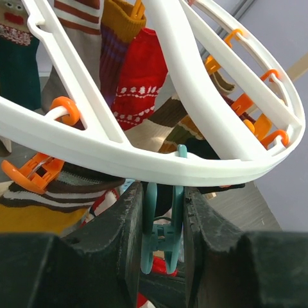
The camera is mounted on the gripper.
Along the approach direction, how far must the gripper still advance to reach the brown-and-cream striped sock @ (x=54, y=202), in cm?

Approx. 1.2 centimetres

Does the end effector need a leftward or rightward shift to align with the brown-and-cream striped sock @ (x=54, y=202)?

Left

